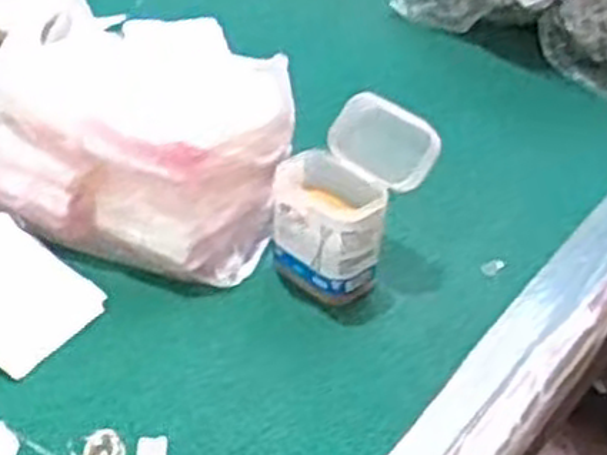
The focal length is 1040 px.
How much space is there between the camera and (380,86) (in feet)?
2.877

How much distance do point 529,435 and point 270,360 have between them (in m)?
0.145

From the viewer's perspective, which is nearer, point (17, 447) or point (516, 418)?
point (17, 447)

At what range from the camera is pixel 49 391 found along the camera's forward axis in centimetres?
54.5

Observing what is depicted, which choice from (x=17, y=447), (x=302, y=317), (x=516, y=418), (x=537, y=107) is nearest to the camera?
(x=17, y=447)

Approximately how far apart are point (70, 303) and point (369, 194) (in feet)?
0.611

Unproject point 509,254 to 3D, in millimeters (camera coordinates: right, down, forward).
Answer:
(132, 18, 675)

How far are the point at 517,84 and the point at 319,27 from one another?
191mm

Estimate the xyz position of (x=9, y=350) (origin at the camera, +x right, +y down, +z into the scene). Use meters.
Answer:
(-0.162, 0.068, 0.563)

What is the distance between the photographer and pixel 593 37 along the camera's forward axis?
864mm

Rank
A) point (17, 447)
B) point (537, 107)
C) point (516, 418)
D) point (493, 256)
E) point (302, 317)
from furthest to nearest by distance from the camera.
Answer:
1. point (537, 107)
2. point (493, 256)
3. point (302, 317)
4. point (516, 418)
5. point (17, 447)

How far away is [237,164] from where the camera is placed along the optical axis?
24.79 inches

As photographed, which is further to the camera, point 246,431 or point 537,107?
point 537,107

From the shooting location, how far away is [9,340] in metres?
0.567

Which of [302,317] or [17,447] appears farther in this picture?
[302,317]

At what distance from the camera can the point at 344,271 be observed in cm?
60.6

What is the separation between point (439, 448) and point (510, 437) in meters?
0.042

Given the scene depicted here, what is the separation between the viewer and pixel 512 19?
2.952 ft

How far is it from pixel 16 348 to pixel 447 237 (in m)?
0.285

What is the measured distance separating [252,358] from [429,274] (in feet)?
0.443

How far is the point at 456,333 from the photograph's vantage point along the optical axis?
0.604 m

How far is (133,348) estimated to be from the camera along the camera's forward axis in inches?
22.84

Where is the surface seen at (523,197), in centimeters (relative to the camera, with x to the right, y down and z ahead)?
(15.4, -2.1, 73.5)
